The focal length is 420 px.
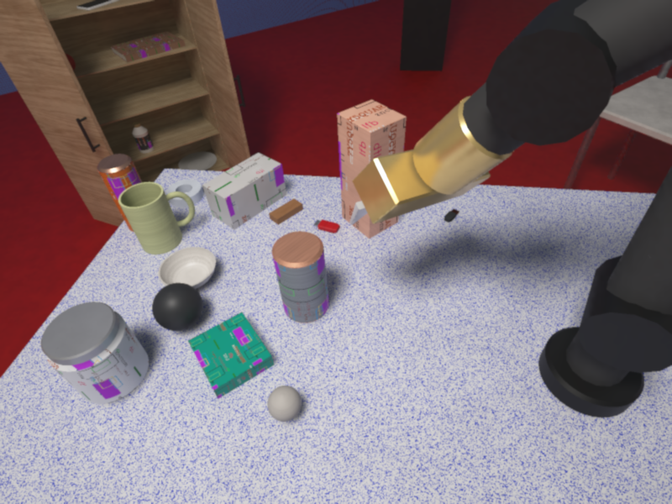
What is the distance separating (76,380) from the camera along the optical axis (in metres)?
0.472

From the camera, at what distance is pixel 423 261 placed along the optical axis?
26.19 inches

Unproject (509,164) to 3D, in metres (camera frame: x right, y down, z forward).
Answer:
(0.844, -0.427, 2.031)

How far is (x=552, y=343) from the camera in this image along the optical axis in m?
0.510

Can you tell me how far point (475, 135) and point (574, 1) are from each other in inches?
4.44

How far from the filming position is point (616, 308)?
0.385 metres

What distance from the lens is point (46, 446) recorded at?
0.485 meters

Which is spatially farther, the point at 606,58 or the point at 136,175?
the point at 136,175

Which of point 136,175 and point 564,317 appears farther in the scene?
point 136,175

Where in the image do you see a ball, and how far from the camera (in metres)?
[284,403], 0.469 metres

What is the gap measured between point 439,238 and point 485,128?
1.210 feet

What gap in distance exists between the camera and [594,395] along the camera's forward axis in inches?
18.17

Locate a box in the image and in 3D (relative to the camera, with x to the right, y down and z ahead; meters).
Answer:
[245,190], at (-0.155, -0.106, 0.718)

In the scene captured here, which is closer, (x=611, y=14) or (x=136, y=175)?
(x=611, y=14)

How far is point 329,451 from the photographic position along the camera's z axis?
466mm

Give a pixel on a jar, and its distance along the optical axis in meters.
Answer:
(95, 352), 0.458 meters

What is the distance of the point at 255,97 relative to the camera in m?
2.702

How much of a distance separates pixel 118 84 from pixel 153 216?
4.957ft

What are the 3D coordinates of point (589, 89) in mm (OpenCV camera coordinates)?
(166, -107, 274)

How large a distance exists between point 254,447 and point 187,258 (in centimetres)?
32.7
